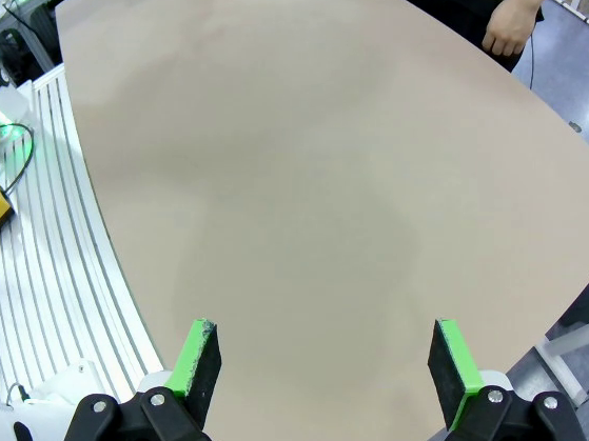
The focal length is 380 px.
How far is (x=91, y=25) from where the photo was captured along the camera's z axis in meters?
0.669

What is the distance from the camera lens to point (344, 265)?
0.369 metres

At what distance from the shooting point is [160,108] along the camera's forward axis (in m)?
0.500

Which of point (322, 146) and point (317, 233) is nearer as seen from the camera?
point (317, 233)

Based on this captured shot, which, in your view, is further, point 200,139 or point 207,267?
point 200,139

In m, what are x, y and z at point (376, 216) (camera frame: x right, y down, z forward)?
(0.086, -0.005, 0.392)

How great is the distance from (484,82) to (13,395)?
34.93 inches

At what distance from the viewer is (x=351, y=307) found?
34.8 cm

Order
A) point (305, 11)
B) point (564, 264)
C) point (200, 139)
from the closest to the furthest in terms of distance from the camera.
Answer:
1. point (564, 264)
2. point (200, 139)
3. point (305, 11)

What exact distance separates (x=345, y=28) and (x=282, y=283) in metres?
0.426

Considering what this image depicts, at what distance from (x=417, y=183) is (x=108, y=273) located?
470 millimetres

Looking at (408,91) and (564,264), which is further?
(408,91)

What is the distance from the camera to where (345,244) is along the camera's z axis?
38.0cm

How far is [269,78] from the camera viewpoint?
0.508m

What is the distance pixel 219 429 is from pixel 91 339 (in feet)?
1.018

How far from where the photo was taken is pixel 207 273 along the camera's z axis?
1.236 ft

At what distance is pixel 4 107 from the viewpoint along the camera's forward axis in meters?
0.700

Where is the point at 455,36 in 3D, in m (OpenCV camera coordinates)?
(0.260, -0.305, 0.535)

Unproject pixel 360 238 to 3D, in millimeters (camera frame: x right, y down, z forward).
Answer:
(67, 18, 381)

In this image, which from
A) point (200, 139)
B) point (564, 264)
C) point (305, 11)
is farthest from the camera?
point (305, 11)

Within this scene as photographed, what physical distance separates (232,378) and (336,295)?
0.412 feet

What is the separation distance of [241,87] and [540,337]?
47.6cm

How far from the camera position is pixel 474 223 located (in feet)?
1.241
